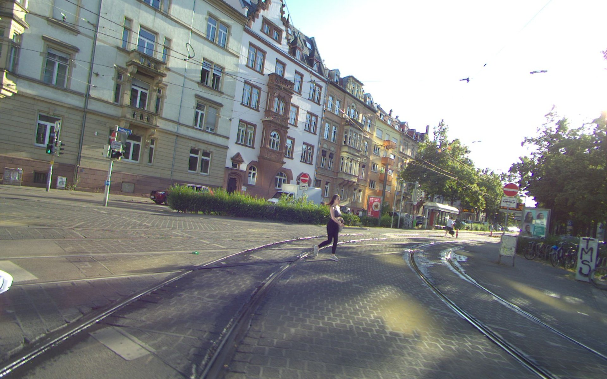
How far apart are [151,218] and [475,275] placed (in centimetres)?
1200

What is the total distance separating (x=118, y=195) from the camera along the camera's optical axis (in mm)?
23302

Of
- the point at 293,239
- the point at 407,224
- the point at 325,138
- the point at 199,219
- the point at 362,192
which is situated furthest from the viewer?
the point at 362,192

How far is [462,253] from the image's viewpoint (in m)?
16.5

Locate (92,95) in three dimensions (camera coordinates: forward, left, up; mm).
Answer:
(21587, 14726, 6859)

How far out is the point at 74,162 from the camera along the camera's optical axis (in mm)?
21343

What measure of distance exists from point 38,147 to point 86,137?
2709 mm

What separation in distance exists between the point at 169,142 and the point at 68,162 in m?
7.10

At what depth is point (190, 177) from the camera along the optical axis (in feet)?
91.6

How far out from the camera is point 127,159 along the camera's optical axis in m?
24.0

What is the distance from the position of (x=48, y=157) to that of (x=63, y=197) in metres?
4.51

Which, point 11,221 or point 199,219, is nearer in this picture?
point 11,221

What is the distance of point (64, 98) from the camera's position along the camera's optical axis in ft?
67.5

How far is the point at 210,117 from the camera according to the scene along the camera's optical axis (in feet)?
95.4

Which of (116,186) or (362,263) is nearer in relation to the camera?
(362,263)

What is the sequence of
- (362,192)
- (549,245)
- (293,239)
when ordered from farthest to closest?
(362,192) > (549,245) > (293,239)

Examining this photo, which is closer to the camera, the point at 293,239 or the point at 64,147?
the point at 293,239

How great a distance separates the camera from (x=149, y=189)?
25.1m

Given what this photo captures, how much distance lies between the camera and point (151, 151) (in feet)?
93.5

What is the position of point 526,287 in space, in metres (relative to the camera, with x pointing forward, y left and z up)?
(8.96, -6.38, -2.48)

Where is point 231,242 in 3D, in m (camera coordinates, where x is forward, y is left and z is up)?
(9.56, 2.23, -1.32)

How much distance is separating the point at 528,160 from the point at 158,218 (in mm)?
38648

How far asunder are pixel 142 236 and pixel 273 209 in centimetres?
1088
